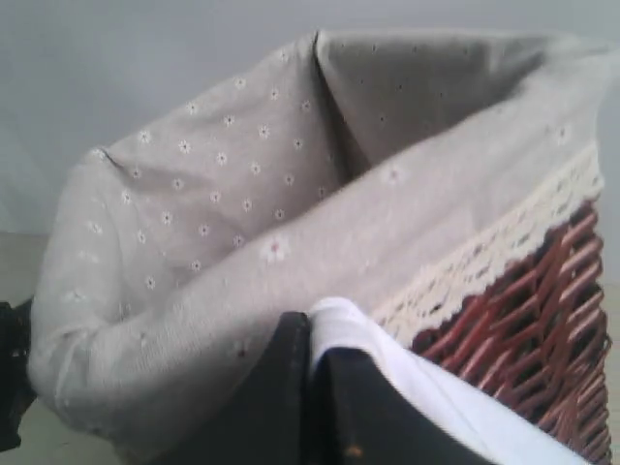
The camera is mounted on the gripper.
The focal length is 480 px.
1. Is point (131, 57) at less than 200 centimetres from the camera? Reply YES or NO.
YES
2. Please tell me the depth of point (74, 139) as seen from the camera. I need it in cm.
106.0
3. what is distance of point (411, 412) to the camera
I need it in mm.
74
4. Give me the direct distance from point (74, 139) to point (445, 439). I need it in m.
1.145
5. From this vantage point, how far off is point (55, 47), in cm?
89.0
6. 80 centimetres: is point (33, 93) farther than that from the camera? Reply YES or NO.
YES
